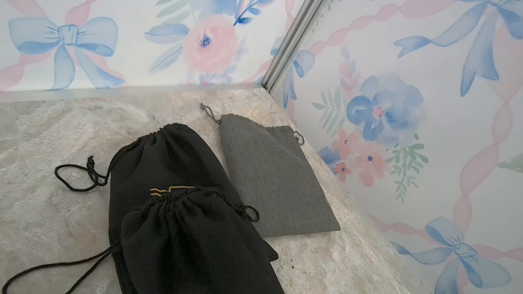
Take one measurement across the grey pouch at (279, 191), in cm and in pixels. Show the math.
Physical size ≈ 23.8 cm
Edges: (246, 118), (299, 234)
Size in pixels = sqrt((299 - 246)^2 + (234 - 118)^2) = 128 px
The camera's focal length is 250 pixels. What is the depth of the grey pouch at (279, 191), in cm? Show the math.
Distance from the camera = focal length * physical size / size in pixels = 250 * 23.8 / 128 = 46.5 cm
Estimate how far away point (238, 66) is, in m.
0.63
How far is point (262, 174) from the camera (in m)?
0.45
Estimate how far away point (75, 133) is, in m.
0.37
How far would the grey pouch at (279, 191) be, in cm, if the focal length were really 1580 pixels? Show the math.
Distance from the camera = focal length * physical size / size in pixels = 1580 * 23.8 / 128 = 293.8 cm
